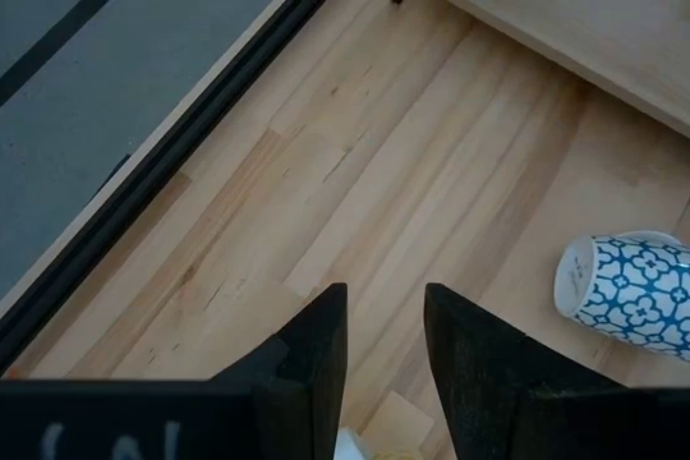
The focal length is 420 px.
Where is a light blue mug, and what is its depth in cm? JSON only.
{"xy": [666, 294], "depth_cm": 27.1}
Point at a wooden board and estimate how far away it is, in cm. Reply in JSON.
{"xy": [668, 53], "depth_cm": 35.2}
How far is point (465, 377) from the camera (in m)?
0.079
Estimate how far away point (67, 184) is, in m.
1.207
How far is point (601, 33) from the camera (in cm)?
35.4
